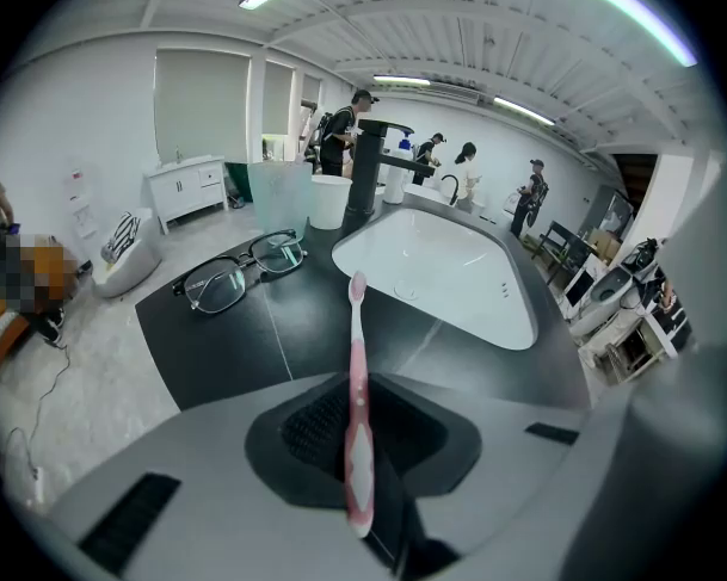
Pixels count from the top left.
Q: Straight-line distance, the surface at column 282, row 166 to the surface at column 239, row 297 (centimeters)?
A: about 15.0 cm
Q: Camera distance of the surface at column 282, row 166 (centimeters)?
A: about 16.6 cm
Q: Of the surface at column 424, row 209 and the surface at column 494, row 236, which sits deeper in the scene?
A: the surface at column 424, row 209
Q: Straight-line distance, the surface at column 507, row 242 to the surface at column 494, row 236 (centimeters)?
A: about 4.3 cm
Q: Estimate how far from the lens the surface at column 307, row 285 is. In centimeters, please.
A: about 17.4 cm
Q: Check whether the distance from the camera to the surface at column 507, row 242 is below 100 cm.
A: yep
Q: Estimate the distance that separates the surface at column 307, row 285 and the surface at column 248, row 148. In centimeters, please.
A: about 383.2 cm
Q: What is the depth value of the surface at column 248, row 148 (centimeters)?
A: about 231.2 cm
